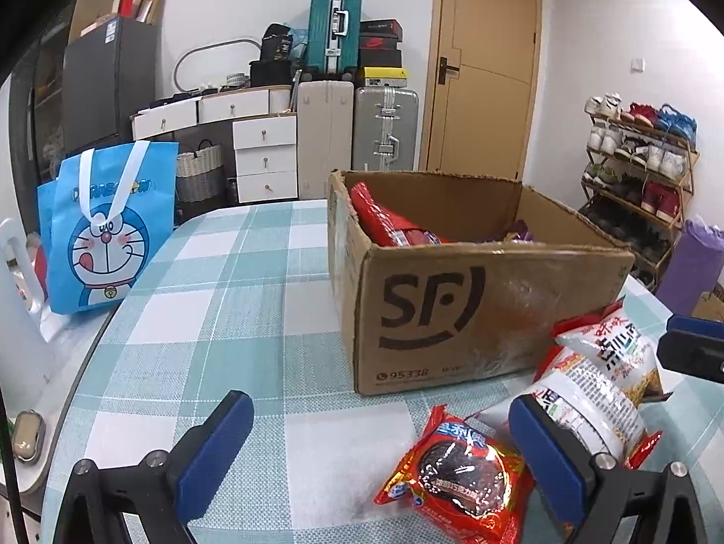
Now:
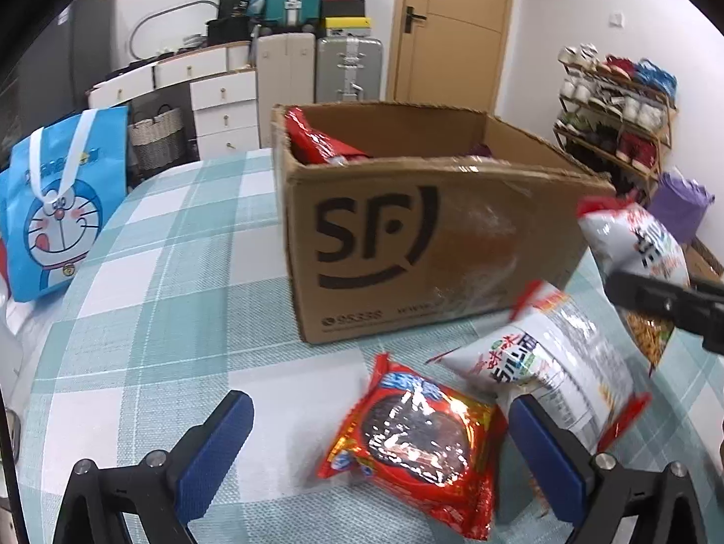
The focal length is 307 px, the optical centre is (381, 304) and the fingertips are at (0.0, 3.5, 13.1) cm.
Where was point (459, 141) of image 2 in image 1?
[496, 209]
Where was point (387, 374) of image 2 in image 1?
[442, 423]
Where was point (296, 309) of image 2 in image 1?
[354, 365]
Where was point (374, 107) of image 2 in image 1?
[422, 177]
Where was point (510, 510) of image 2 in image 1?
out of view
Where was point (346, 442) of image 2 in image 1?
[403, 476]
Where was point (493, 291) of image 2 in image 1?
[523, 353]
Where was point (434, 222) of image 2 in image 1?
[480, 296]
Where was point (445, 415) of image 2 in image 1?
[486, 460]
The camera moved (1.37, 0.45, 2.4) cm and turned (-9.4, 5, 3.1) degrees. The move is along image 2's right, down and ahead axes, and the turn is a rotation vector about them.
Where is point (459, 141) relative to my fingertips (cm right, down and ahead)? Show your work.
Same point in image 1: (496, 209)
Lens distortion: too large to triangulate
Depth: about 26.4 cm
Right of the camera: about 7.7 cm
Down from the camera: about -16.0 cm
From the fingertips = (right, down, depth) - fingertips = (7.7, -16.0, 26.4) - (0.0, 3.5, 13.1) = (7.7, -19.5, 13.3) cm
Between the fingers? no
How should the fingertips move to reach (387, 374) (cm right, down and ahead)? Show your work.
Same point in image 1: (442, 423)
Lens distortion: too large to triangulate
Depth: about 13.5 cm
Right of the camera = (x - centre x) * depth / focal length = (387 - 381) * 13.5 / 307 = 0.3 cm
Down from the camera = (y - centre y) * depth / focal length = (374 - 304) * 13.5 / 307 = 3.1 cm
From the fingertips = (right, down, depth) - fingertips = (0.3, 3.1, 13.5) - (0.0, 3.5, 13.1) = (0.3, -0.4, 0.4) cm
Between the fingers? maybe
